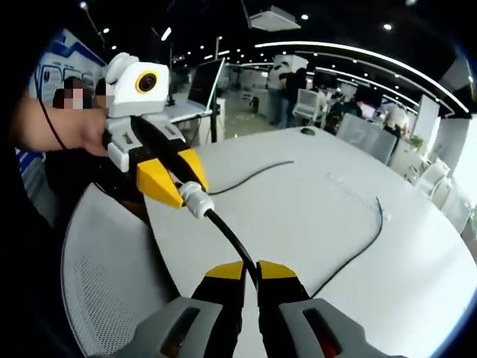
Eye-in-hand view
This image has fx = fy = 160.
Edge to edge, the gland spans 1.9 cm.
The gland lies at roughly 11.3 cm from the camera.
